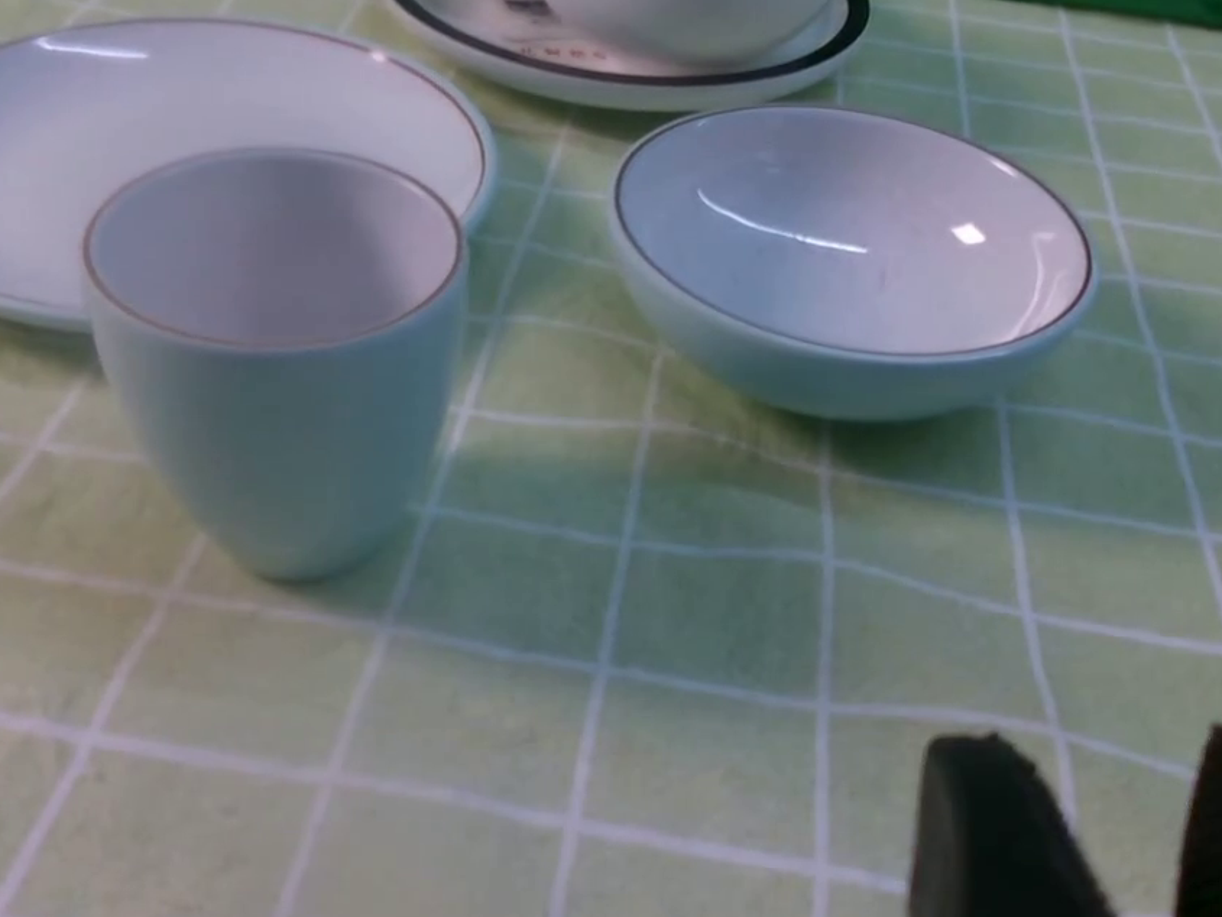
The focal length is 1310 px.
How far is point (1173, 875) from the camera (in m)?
0.107
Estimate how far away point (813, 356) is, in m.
0.304
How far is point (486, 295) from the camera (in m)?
0.376
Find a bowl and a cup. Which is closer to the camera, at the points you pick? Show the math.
Bowl: pixel (851, 233), depth: about 39.9 cm
Cup: pixel (279, 363), depth: about 23.1 cm
Depths: 23.1 < 39.9
Closer: cup
